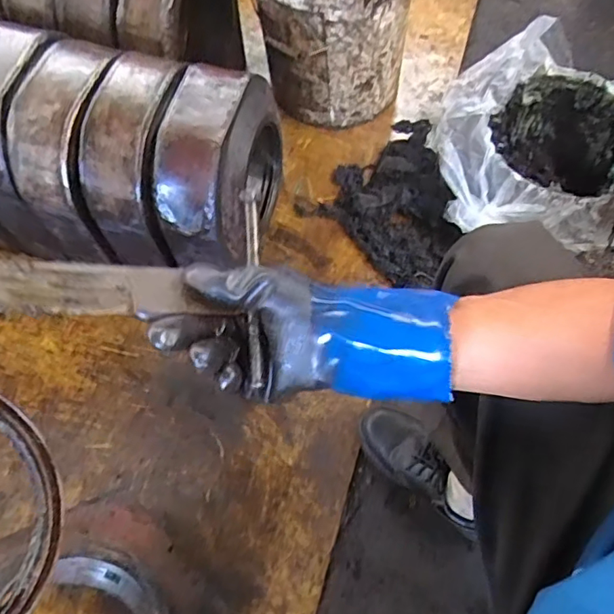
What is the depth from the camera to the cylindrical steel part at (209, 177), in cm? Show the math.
Edges: (220, 69), (214, 265)
Physical span across the line of sight: about 30.6 cm
Span in the image = sqrt((220 - 214)^2 + (265 - 69)^2) = 196 px
Focal length: about 540 px
Distance = focal length * physical span / span in the image = 540 * 30.6 / 196 = 84.3 cm
